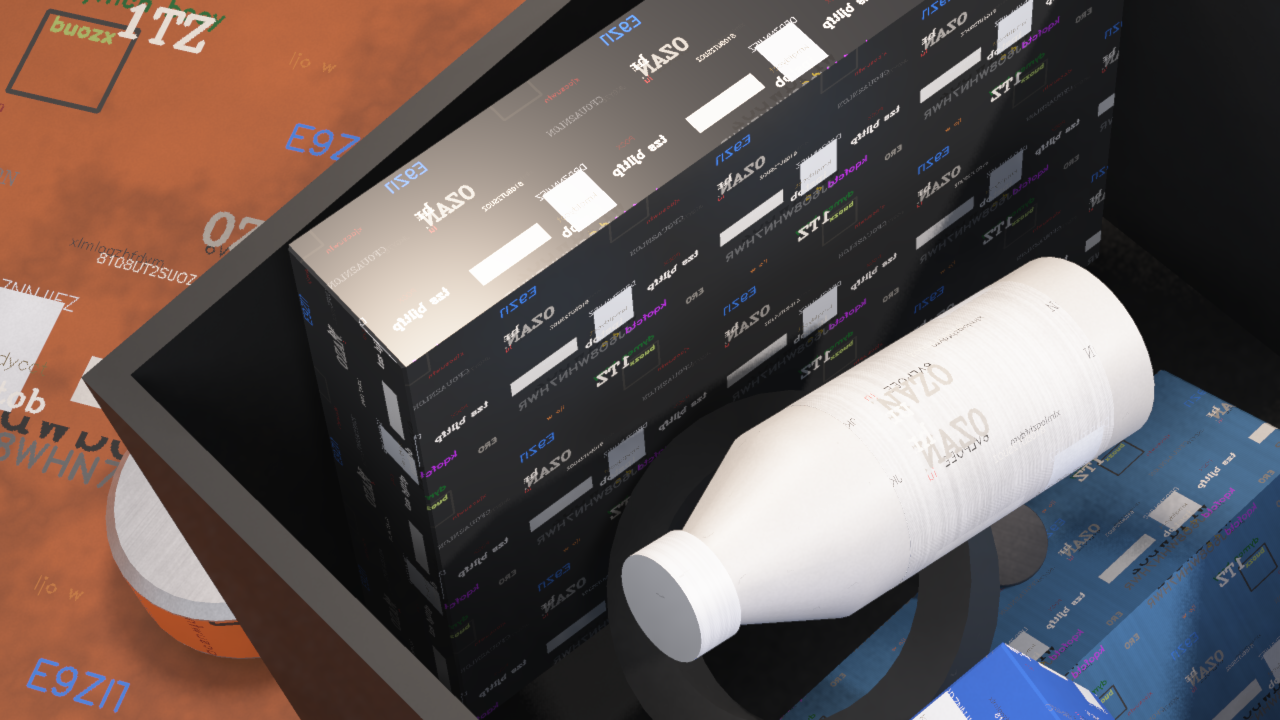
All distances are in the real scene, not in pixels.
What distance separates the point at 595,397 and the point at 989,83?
0.140m

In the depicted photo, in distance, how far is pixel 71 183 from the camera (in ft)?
4.284

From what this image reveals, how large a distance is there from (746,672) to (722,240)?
0.200 metres

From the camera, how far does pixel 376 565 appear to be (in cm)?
107.6

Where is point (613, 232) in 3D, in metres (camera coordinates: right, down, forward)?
(-0.007, -0.032, 0.964)

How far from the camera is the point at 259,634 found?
1.095 meters

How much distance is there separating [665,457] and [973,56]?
0.452 feet

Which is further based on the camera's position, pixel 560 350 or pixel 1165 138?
pixel 1165 138

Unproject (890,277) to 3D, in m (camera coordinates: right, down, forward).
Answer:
(0.070, -0.023, 1.088)

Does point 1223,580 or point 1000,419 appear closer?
point 1000,419

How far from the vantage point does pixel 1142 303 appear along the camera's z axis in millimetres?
1198

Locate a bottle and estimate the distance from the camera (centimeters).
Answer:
[899, 460], 96.1 centimeters

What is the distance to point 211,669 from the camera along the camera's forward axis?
1201mm

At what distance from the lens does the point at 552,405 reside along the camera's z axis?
39.50 inches

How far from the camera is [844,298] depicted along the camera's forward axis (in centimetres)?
107.7

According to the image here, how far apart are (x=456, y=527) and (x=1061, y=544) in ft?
0.580

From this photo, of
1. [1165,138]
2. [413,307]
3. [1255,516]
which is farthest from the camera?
[1165,138]

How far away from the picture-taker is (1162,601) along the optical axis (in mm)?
1047
